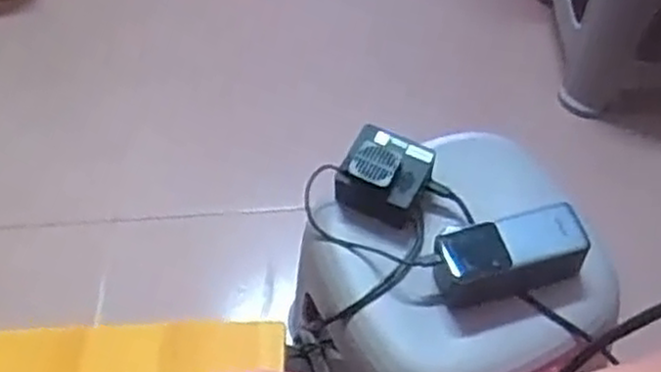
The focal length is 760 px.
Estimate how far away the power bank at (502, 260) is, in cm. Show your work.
Edge pixels: (433, 275), (587, 235)
Physical size ≈ 14.4 cm
Size in pixels = √((587 - 433)² + (275 - 235)²) = 159 px
Depth = focal length × physical size / size in pixels = 760 × 14.4 / 159 = 68.8 cm
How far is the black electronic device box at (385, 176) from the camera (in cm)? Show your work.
Edge pixels: (343, 160), (422, 193)
Physical size ≈ 8.3 cm
Size in pixels = √((422 - 343)² + (193 - 160)²) = 86 px
Depth = focal length × physical size / size in pixels = 760 × 8.3 / 86 = 73.3 cm
